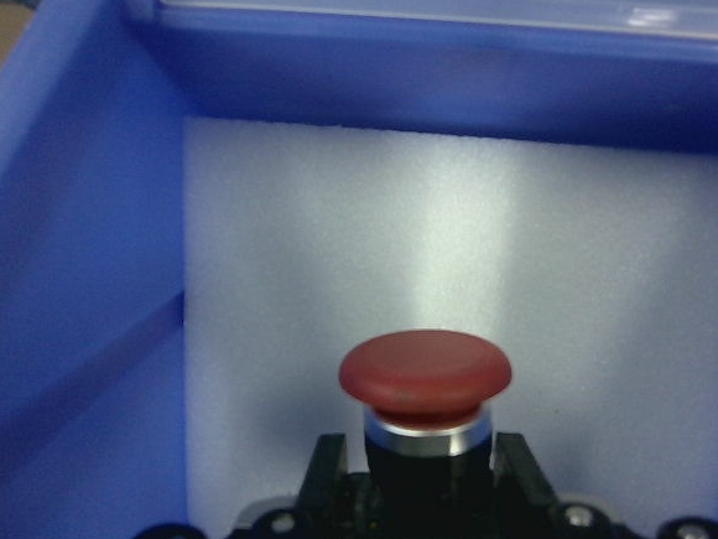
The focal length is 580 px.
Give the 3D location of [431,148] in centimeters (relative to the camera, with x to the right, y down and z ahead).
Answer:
(2.1, -3.6, 16.8)

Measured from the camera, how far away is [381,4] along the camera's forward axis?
12.4 centimetres

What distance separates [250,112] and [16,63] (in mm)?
66

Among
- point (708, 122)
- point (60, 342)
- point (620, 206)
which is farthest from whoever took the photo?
point (620, 206)

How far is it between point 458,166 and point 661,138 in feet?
0.186

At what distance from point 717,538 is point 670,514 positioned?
10.3 centimetres

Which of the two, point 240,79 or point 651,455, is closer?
point 240,79

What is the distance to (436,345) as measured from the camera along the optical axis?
0.149 meters

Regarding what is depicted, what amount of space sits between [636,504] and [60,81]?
20.2cm

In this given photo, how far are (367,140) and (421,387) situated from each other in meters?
0.076

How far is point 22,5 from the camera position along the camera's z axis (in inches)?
7.69

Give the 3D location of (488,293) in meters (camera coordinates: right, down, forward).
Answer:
(0.040, 0.007, 0.177)

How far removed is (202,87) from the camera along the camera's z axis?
15.4 cm

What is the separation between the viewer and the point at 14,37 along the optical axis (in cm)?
19.8

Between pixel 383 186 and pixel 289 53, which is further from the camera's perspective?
pixel 383 186

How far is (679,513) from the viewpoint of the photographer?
0.187 metres

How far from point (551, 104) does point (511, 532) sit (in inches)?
4.18

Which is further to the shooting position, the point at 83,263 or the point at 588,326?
the point at 588,326

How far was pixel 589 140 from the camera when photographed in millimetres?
163

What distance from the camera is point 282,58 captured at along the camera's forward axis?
138 mm

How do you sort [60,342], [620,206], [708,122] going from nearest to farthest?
[60,342], [708,122], [620,206]

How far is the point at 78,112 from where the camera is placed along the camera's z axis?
116 mm

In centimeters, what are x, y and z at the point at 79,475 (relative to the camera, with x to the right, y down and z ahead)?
(-6.4, 4.7, 13.4)
